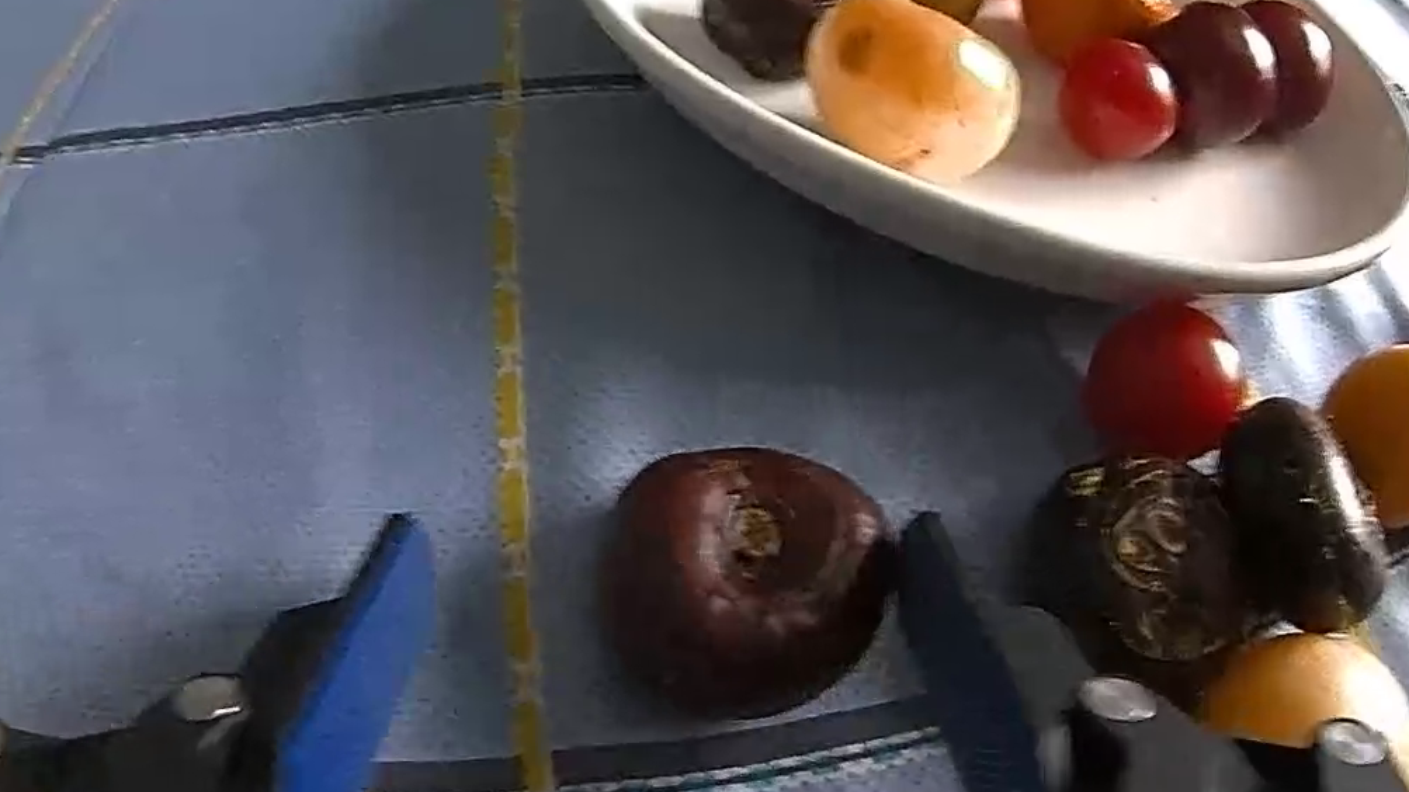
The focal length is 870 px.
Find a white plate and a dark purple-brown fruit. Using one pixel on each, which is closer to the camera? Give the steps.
White plate: at (1305, 208), depth ≈ 18.5 cm
Dark purple-brown fruit: at (743, 569), depth ≈ 11.1 cm
Compare the depths: 11.1 < 18.5
Closer: dark purple-brown fruit
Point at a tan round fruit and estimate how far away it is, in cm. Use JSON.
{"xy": [908, 87], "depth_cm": 15.9}
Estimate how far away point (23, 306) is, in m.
0.165
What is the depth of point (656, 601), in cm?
11.0
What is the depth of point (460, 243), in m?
0.182
